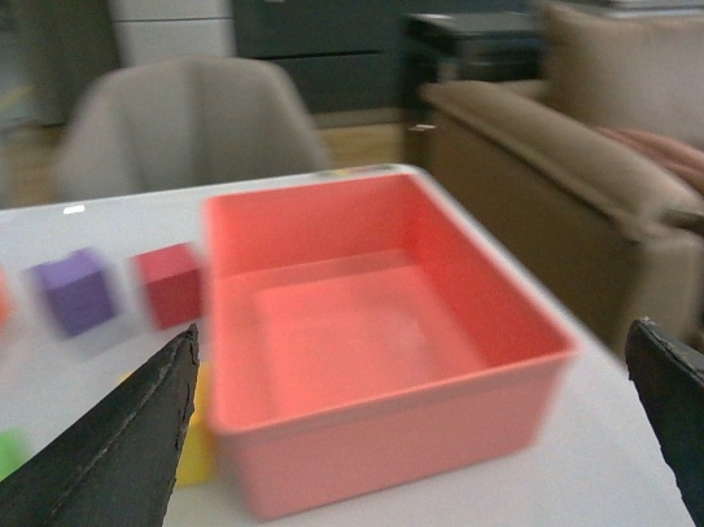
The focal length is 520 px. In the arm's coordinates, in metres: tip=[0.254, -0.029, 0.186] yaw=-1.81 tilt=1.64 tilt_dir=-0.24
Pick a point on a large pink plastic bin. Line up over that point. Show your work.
Large pink plastic bin: pixel (384, 358)
Where the gripper would land: below the image
Offset right in the image ≈ 0.015 m
Offset up in the image ≈ 0.309 m
Image right, in the arm's axes = (cos(yaw), sin(yaw)) = (cos(-1.81), sin(-1.81)) = (-0.237, -0.972)
Image up, in the arm's axes = (-sin(yaw), cos(yaw)) = (0.972, -0.237)
Move = offset right · image right + offset up · image up = 0.015 · (-0.237, -0.972) + 0.309 · (0.972, -0.237) = (0.297, -0.088) m
Target = tip + move = (0.254, -0.029) + (0.297, -0.088) = (0.551, -0.117) m
Distance to move = √(0.297² + (-0.088)²) = 0.310 m
Lined up before moving (within 0.02 m)? 0.310 ≥ 0.02, so no
